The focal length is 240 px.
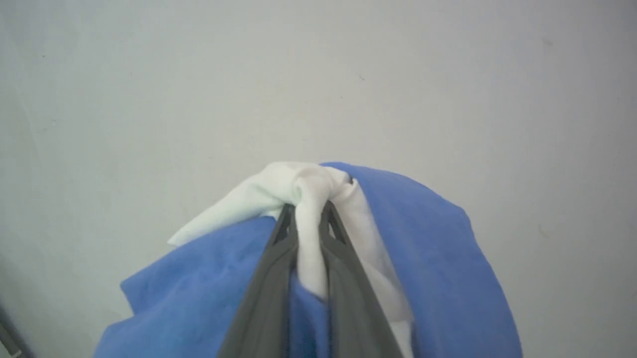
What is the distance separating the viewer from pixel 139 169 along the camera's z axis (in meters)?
0.409

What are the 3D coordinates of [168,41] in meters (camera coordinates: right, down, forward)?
(-0.218, -0.196, 0.354)

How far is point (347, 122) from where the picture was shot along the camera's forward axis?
0.316 metres

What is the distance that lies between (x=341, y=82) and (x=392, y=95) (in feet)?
0.214

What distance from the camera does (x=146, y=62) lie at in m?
0.368

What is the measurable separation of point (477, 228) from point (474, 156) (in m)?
0.094

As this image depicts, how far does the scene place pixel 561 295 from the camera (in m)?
0.295

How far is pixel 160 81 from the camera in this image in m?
0.380

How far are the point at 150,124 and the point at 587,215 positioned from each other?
61.6 cm

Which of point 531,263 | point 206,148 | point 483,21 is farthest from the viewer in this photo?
point 206,148

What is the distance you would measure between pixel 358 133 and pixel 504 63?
172mm

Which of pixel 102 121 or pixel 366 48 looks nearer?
pixel 366 48

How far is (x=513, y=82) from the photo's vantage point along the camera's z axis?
0.251 meters

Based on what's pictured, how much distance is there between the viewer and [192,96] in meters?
0.371

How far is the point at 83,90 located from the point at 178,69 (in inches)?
7.20

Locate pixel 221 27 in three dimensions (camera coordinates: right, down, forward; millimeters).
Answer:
(-129, -199, 328)

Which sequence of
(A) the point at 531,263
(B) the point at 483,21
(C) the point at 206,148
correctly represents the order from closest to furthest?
(B) the point at 483,21 → (A) the point at 531,263 → (C) the point at 206,148

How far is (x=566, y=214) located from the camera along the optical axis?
10.61 inches

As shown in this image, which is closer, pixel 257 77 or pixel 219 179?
pixel 257 77

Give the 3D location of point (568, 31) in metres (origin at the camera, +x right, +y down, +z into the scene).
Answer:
(0.251, -0.142, 0.224)

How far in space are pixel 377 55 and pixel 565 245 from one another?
321 mm

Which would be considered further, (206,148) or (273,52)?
(206,148)

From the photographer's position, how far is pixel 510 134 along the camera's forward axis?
10.49 inches
